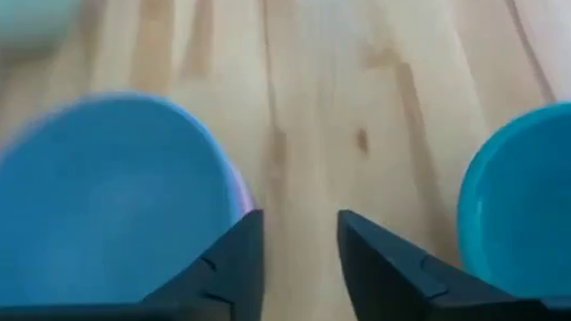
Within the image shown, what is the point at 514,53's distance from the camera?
0.29 metres

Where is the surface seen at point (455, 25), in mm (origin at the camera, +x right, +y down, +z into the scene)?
(145, -115, 309)

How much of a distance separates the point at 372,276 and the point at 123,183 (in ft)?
0.60

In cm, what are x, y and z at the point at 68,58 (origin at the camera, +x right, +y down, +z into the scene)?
(-23.2, -10.9, 37.4)

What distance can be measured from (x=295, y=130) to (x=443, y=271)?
231 millimetres

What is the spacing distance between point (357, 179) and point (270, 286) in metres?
0.10

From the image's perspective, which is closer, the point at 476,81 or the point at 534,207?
the point at 534,207

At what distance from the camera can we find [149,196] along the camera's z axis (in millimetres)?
221

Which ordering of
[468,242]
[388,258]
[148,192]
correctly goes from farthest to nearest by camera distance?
[148,192] > [468,242] > [388,258]

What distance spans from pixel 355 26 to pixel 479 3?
0.11 metres

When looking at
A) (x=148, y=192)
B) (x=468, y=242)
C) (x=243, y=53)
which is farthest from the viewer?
(x=243, y=53)

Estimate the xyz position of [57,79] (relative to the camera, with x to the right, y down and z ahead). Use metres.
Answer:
(-0.238, -0.085, 0.365)

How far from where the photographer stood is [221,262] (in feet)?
0.23

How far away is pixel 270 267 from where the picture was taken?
0.26m

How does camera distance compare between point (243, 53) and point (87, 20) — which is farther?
point (87, 20)

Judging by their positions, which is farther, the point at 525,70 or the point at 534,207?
the point at 525,70

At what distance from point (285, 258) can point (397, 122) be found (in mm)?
136

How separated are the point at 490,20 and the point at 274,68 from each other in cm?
18.7

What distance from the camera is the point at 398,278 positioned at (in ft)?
0.23

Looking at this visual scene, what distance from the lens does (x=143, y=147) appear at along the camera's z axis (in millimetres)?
207

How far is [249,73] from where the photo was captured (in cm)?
32.5

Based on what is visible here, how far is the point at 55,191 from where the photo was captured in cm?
20.4

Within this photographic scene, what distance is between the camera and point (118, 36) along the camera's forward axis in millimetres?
373
